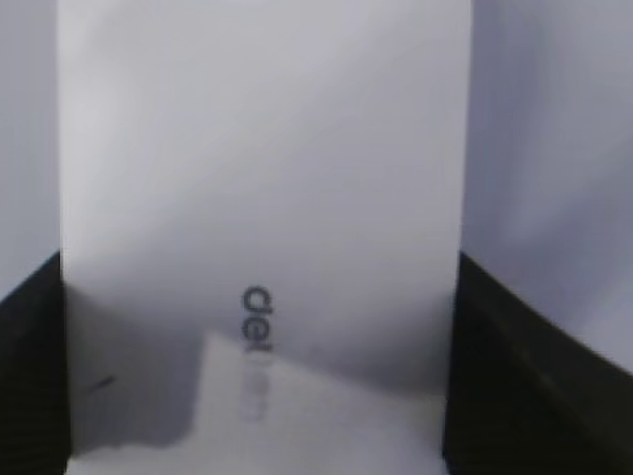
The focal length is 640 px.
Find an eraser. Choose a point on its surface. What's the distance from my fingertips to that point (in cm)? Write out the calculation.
Where the fingertips would meet: at (255, 282), depth ≈ 12.1 cm
Eraser: at (259, 120), depth ≈ 9.2 cm
Ahead = object depth - fingertip depth = 9.2 - 12.1 = -2.9 cm
Right of the fingertips ≈ 0.1 cm
Down from the fingertips ≈ -2.9 cm
Total distance = √(ahead² + right² + down²) = √((-2.9)² + 0.1² + (-2.9)²) = 4.1 cm
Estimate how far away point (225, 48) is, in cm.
9.1
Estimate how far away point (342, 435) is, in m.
0.098
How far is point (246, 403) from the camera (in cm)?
9.8
